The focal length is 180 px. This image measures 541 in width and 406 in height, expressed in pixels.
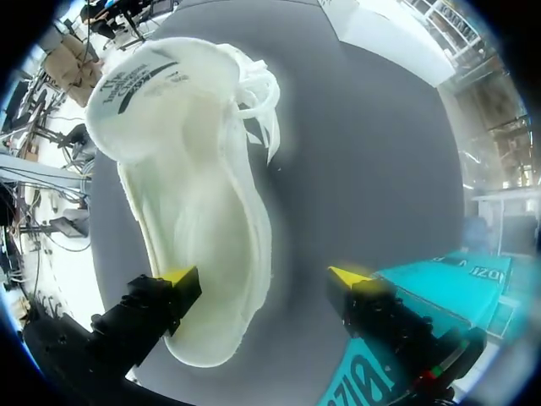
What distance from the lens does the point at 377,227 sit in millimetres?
186

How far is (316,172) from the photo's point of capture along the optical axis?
18.6cm

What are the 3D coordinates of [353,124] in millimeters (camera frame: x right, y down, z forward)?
(113, -102, 190)

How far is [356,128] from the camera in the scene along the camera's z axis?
190 mm

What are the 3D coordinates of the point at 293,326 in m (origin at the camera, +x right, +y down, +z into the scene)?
(0.036, 0.147, 0.179)

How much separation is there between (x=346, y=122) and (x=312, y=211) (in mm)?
122

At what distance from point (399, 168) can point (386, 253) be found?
0.116 m

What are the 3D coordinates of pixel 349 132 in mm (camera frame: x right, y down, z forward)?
(105, -90, 189)

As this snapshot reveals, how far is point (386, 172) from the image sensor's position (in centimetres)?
18.9

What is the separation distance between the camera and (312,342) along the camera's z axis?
0.179 meters

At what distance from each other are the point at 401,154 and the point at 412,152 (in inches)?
1.27

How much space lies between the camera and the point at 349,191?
0.612ft

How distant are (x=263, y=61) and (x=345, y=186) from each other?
0.202 metres

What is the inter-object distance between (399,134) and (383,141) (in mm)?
43

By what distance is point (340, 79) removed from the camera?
19.2 cm

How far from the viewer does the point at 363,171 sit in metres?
0.188

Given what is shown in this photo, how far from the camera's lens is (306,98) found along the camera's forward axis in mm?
189

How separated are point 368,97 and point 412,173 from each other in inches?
5.07
